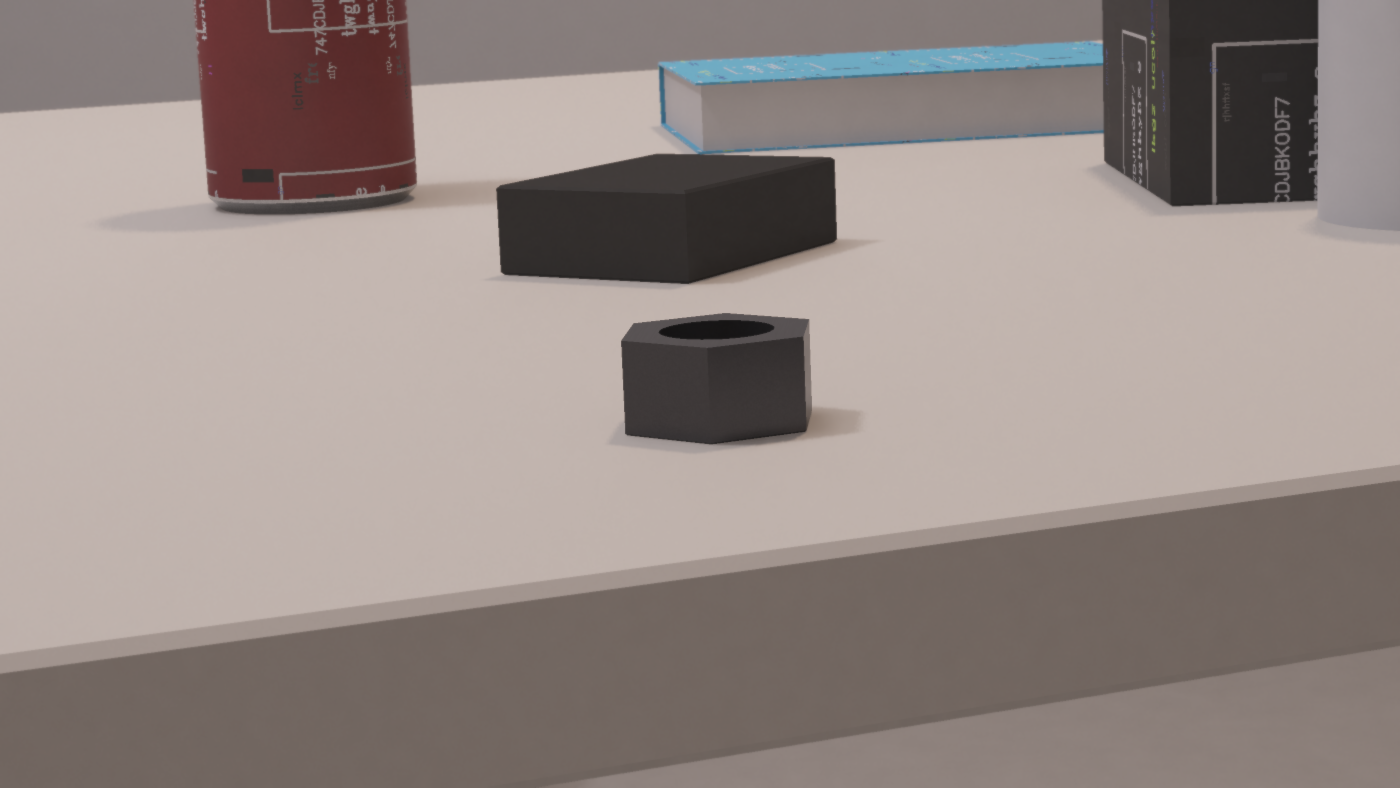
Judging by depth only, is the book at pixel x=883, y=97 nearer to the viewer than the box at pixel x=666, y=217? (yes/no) No
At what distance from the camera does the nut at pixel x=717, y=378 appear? 456 millimetres
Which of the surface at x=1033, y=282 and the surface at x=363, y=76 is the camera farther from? The surface at x=363, y=76
